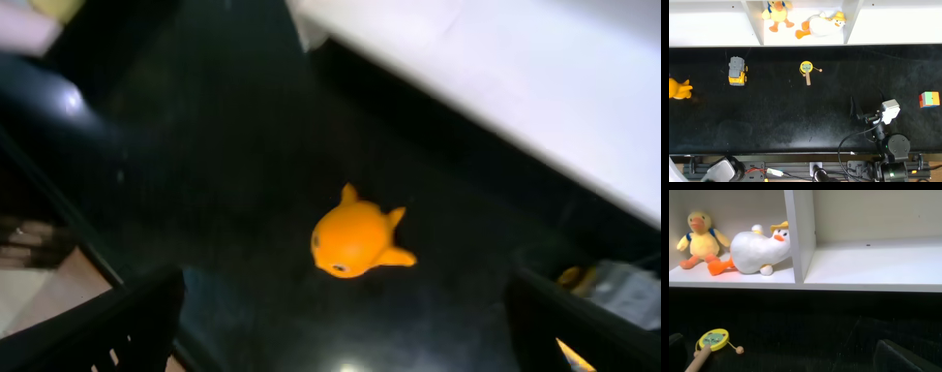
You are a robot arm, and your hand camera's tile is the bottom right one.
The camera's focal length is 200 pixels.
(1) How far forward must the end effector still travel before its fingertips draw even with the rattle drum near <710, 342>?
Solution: 0.172 metres.
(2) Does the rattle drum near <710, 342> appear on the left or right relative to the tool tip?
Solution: Left.
